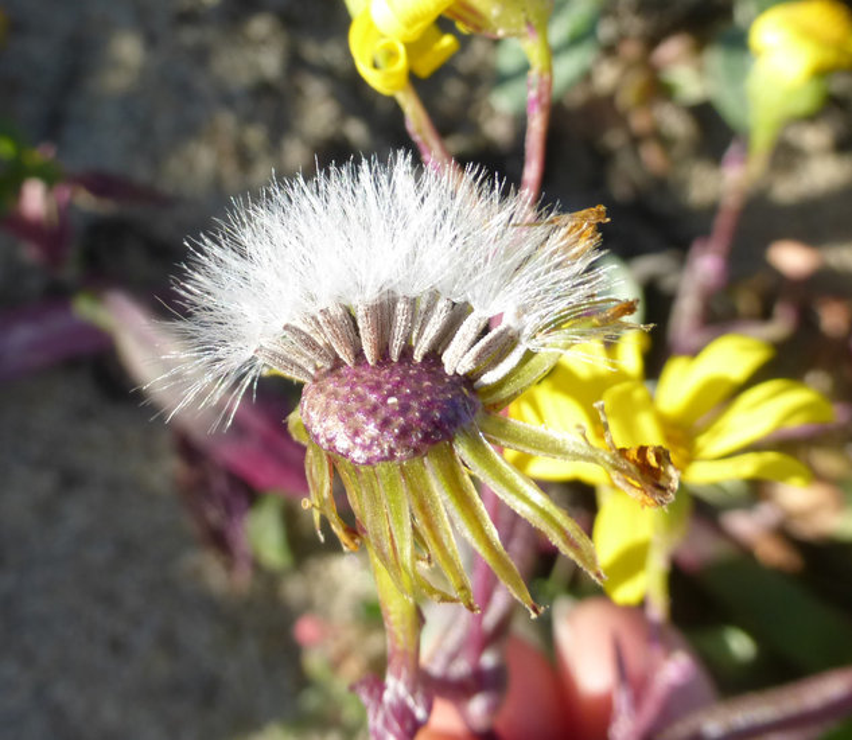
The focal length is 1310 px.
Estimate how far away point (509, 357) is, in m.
0.07
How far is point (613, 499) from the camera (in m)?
0.08
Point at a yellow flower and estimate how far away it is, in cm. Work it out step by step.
Location: (676, 427)
Edge pixels: (533, 475), (802, 384)
Size in pixels = sqrt((802 - 533)^2 + (475 - 384)^2) = 284 px
Physical size: about 1.7 cm
Depth = focal length * physical size / size in pixels = 1310 * 1.7 / 284 = 7.8 cm
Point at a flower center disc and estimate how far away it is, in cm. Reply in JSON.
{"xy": [386, 409], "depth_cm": 7.0}
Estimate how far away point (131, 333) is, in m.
0.12
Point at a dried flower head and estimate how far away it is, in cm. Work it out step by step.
Location: (409, 353)
Edge pixels: (264, 195), (595, 575)
Size in pixels = sqrt((595 - 264)^2 + (575 - 195)^2) = 504 px
Physical size: about 2.8 cm
Depth = focal length * physical size / size in pixels = 1310 * 2.8 / 504 = 7.3 cm
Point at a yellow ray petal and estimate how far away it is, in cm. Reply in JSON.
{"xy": [762, 416], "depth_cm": 8.1}
